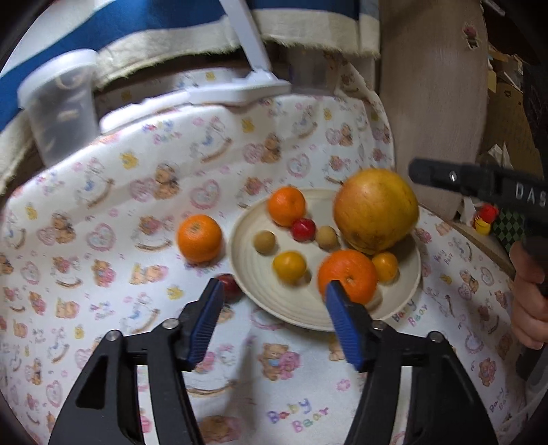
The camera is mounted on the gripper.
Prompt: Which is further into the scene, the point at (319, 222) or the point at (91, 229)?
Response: Probably the point at (319, 222).

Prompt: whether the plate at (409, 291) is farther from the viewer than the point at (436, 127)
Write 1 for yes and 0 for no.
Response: 0

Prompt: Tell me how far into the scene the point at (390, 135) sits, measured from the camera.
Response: Somewhere near 29.6 centimetres.

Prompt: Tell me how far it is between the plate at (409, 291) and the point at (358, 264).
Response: Straight line: 5.7 centimetres.

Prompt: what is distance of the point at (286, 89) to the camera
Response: Roughly 24.1 centimetres from the viewpoint.

